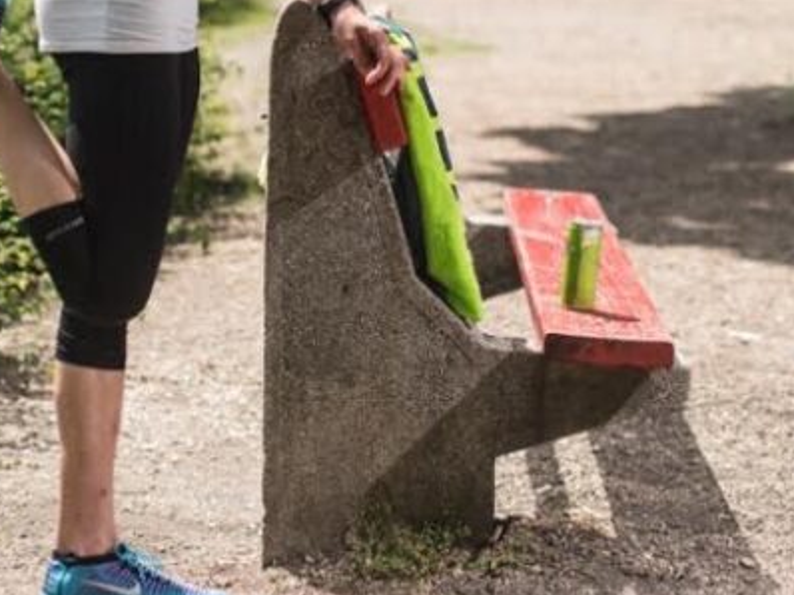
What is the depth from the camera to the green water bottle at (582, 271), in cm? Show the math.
Opposite edges: (586, 220), (577, 311)
True span across the line of sight ~ 19.9 cm
Span in the image = sqrt((586 - 577)**2 + (311 - 220)**2) = 91 px
Focal length ~ 2400 px
Depth = focal length * true span / span in the image = 2400 * 19.9 / 91 = 524.8 cm
